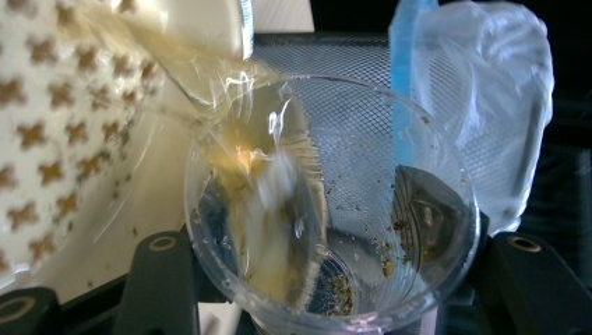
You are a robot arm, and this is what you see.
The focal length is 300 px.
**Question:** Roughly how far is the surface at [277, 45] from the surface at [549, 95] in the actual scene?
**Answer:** ~21.7 cm

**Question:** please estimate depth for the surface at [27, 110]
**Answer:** ~7.5 cm

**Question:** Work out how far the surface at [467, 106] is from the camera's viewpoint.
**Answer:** ~18.9 cm

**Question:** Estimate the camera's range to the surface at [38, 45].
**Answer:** ~7.5 cm

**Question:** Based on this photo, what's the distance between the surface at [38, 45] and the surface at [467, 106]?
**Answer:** ~20.6 cm

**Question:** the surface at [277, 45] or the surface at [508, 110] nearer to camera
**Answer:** the surface at [508, 110]

